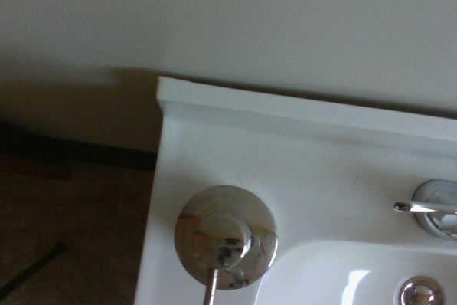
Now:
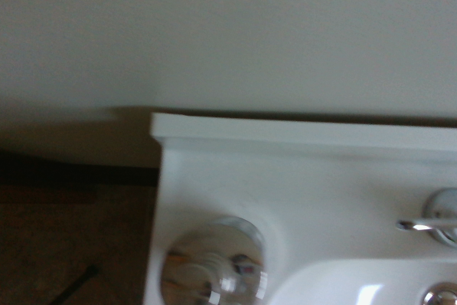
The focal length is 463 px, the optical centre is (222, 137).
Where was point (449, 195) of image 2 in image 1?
[441, 186]
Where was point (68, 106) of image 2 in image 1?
[75, 63]
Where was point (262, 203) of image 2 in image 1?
[260, 179]
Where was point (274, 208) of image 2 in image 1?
[271, 185]
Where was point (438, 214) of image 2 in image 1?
[428, 203]
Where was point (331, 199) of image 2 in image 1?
[326, 181]
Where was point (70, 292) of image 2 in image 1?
[38, 267]
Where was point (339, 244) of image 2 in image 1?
[331, 225]
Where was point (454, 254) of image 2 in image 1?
[440, 243]
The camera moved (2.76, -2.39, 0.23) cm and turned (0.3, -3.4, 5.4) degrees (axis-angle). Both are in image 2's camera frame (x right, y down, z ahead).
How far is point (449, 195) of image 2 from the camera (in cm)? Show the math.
In image 1: (441, 186)
Lens distortion: small
Corrected for the turn = (441, 186) rotated by (-0.3, 3.4, -5.4) degrees = (480, 167)
Disparity in x = 480 - 449 = 31 px
Pixels from centre = 480 - 222 = 258 px
Depth = (focal length * move right - pixels from centre * move ahead) / disparity = (463 * 2.76 - 258 * 0.23) / 31 = (1277.88 - 59.34) / 31 = 1218.54 / 31 = 39.3 cm
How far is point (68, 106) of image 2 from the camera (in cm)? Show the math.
In image 1: (75, 63)
Lens distortion: small
Corrected for the turn = (75, 63) rotated by (-0.3, 3.4, -5.4) degrees = (99, 79)
Disparity in x = 99 - 68 = 31 px
Pixels from centre = 99 - 222 = -123 px
Depth = (focal length * move right - pixels from centre * move ahead) / disparity = (463 * 2.76 - (-123) * 0.23) / 31 = (1277.88 - (-28.29)) / 31 = 1306.17 / 31 = 42.1 cm
